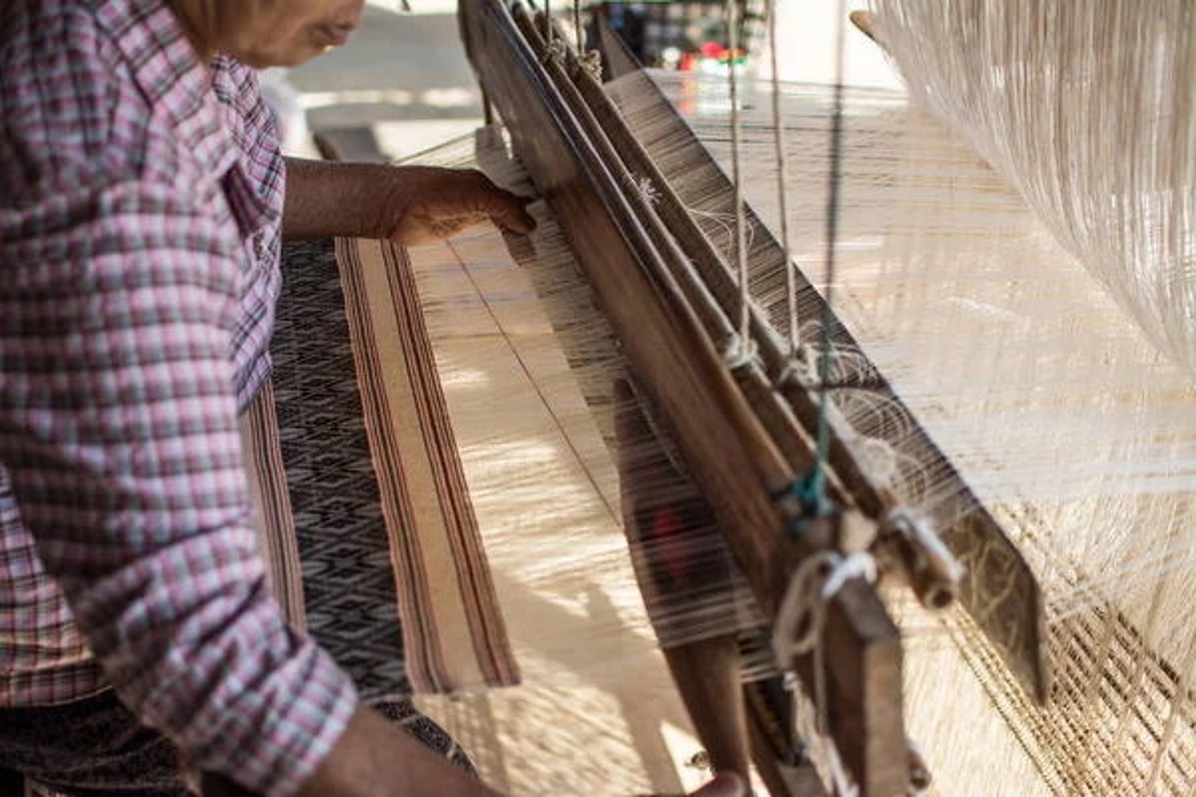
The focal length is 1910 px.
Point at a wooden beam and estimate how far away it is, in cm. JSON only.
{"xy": [973, 529], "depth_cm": 242.5}
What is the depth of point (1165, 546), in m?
2.917
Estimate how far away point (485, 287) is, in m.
3.475
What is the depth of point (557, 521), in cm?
278.7
